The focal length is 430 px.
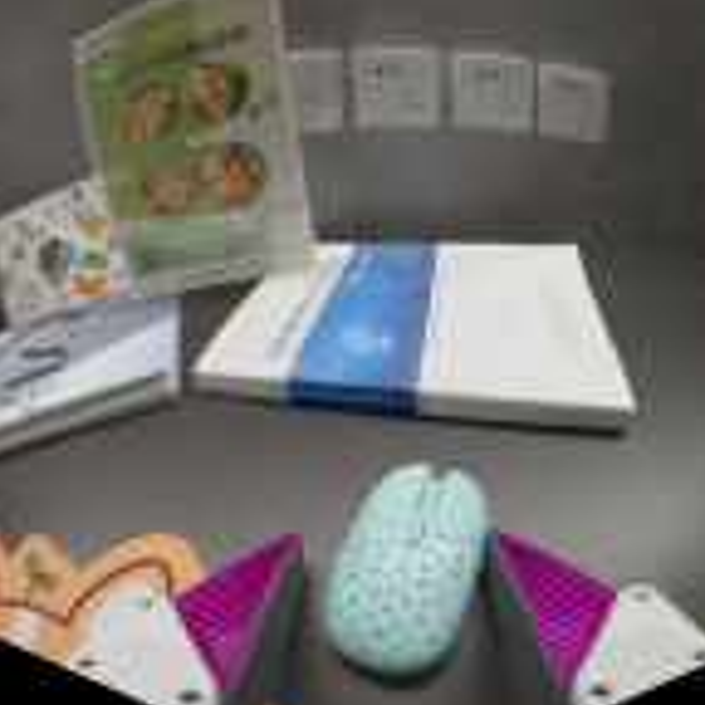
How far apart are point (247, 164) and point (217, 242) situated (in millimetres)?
85

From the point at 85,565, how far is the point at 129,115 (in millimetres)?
376

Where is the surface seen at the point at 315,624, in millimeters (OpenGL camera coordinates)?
(-19, -122, -165)

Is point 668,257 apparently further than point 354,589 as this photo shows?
Yes

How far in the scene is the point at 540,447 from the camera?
0.239 m

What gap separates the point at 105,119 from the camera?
0.318 metres

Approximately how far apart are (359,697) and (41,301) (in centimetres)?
54.5

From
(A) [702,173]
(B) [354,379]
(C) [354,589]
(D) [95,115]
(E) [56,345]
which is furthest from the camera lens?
(A) [702,173]

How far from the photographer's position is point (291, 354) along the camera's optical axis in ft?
0.967

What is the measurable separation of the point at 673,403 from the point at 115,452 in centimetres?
40.8

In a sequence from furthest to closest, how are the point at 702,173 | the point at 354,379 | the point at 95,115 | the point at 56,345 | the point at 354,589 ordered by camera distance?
the point at 702,173 > the point at 56,345 > the point at 95,115 > the point at 354,379 > the point at 354,589

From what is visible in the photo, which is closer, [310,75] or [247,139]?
[247,139]

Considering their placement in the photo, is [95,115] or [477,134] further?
[477,134]

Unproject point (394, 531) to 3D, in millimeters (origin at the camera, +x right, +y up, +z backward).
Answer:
(15, -67, -151)

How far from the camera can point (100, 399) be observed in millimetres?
281

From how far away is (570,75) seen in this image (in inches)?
14.14

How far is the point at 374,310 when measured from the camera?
332 millimetres

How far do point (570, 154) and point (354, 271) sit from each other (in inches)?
11.70

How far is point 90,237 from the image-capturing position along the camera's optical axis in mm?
431

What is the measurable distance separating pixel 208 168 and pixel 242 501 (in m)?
0.297

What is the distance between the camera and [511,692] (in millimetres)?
126

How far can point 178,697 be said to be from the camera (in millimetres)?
59

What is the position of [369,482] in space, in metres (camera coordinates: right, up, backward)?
(0.009, -0.072, -0.231)
